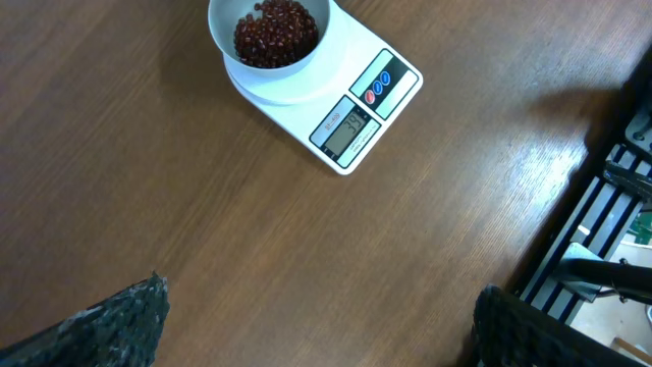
What is the lateral distance, with direction, from the gripper tips to the scale at x=336, y=103, in mm?

right: 11 mm

Determine if the end effector, advanced 150 mm along its pointing direction, would still be short of the scale at x=336, y=103.
1) Yes
2) No

1

